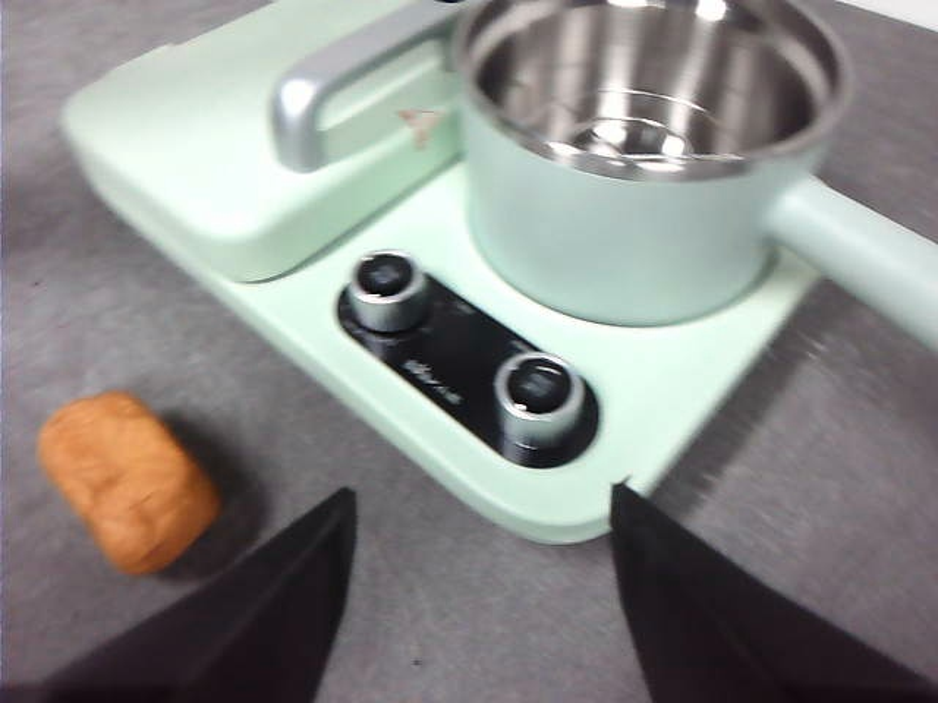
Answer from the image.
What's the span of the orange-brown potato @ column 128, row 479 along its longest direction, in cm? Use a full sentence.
In the real world, the longest dimension of the orange-brown potato @ column 128, row 479 is about 8.2 centimeters.
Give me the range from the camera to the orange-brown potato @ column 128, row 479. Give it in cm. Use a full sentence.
The estimated depth of the orange-brown potato @ column 128, row 479 from the camera is 26.0 centimeters.
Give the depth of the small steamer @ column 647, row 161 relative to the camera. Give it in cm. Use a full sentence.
Along the camera's viewing axis, the small steamer @ column 647, row 161 is 22.7 centimeters out.
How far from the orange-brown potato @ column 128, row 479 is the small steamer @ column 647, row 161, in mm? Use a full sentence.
A straight line from the small steamer @ column 647, row 161 to the orange-brown potato @ column 128, row 479 would be 229 millimeters long.
